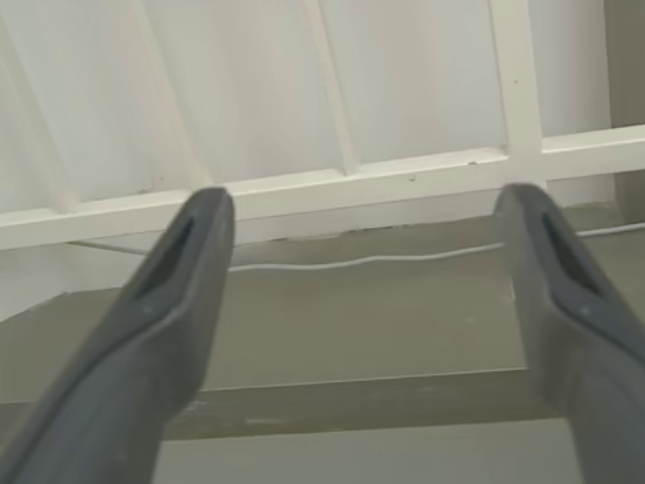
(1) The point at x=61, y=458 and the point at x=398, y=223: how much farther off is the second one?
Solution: About 0.980 m.
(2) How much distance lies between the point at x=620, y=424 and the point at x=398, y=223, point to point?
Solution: About 0.983 m.
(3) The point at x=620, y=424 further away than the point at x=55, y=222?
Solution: No.
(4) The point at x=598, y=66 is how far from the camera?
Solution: About 0.915 m.
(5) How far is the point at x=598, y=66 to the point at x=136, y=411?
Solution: About 0.970 m.
